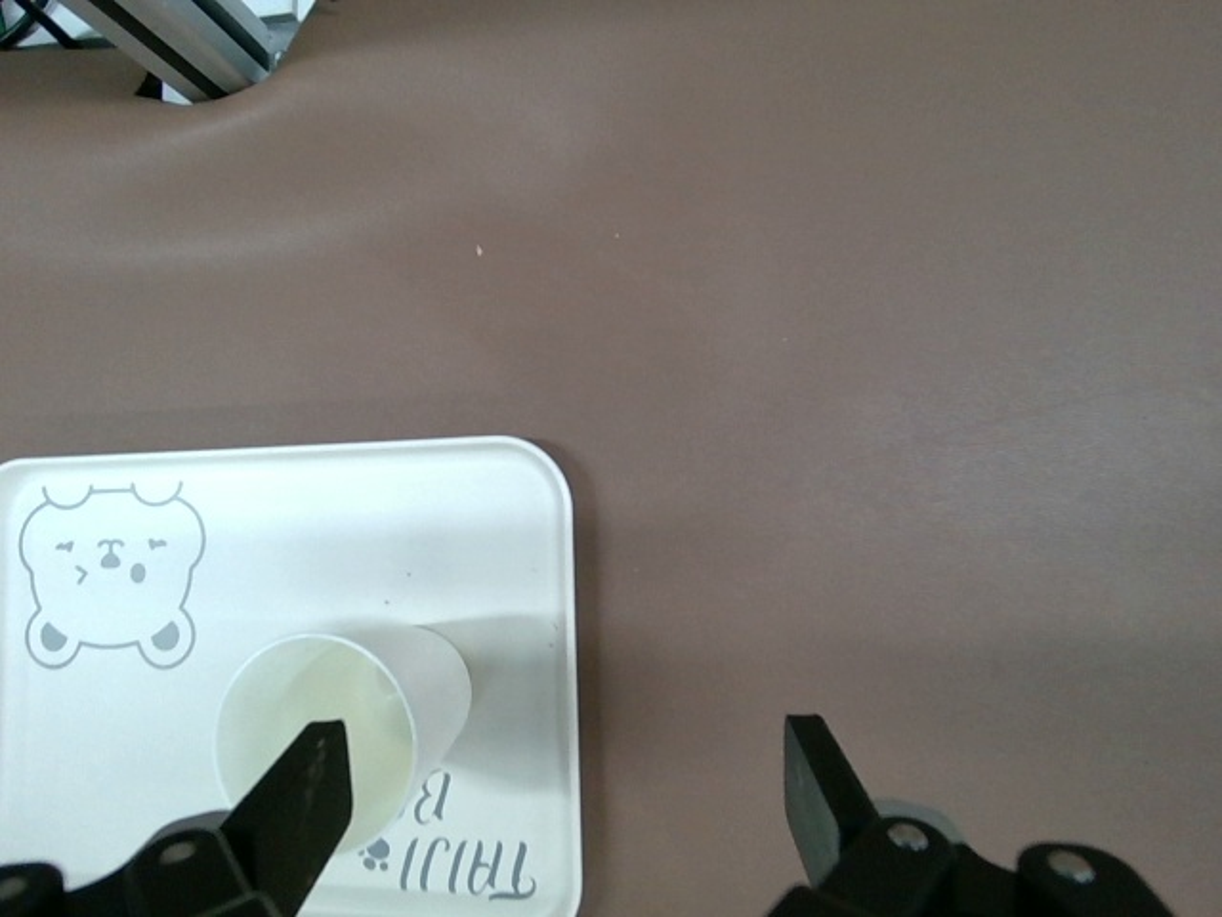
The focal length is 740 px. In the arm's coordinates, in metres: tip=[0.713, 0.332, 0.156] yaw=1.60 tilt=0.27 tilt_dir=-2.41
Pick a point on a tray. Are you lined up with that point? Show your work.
Tray: at (287, 535)
Where the gripper would land: (653, 632)
Error right in the picture ~ -0.172 m
Error up in the picture ~ 0.044 m
Picture right, in the arm's axes = (cos(yaw), sin(yaw)) = (cos(1.60), sin(1.60)) = (-0.029, 1.000)
Picture up, in the arm's axes = (-sin(yaw), cos(yaw)) = (-1.000, -0.029)
Move = error right * picture right + error up * picture up = -0.172 * (-0.029, 1.000) + 0.044 * (-1.000, -0.029) = (-0.039, -0.173) m
Target = tip + move = (0.713, 0.332) + (-0.039, -0.173) = (0.674, 0.159) m
Length of the move = sqrt((-0.039)**2 + (-0.173)**2) = 0.177 m
Lined up (within 0.02 m)? 0.177 >= 0.02, so no
